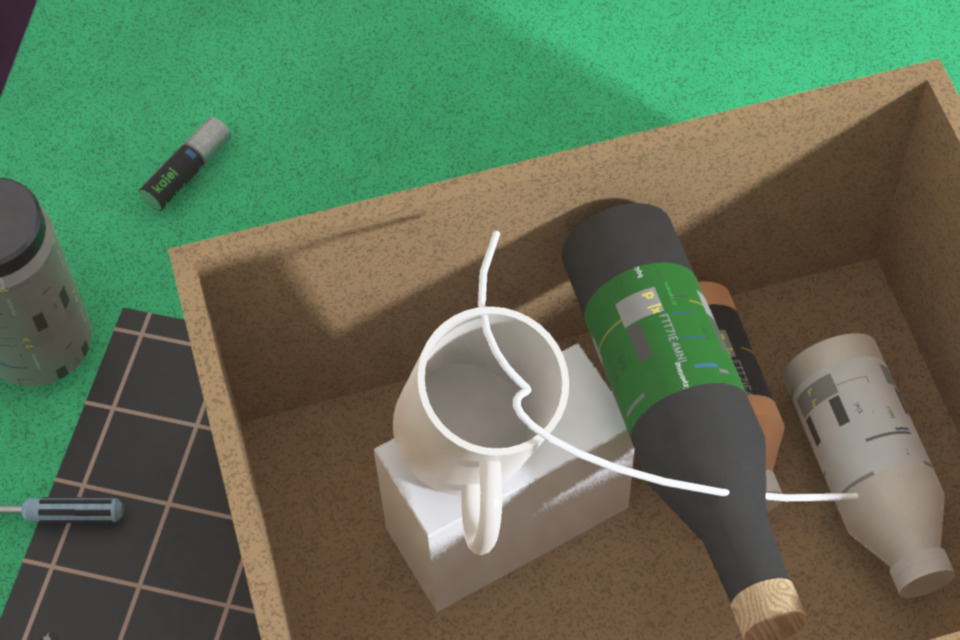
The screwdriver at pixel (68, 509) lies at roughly 102.3 centimetres from the camera.
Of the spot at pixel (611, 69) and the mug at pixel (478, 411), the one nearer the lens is the mug at pixel (478, 411).
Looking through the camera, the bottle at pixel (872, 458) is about 98.0 centimetres away.
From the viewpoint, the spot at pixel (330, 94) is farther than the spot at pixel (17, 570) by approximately 15.9 centimetres.
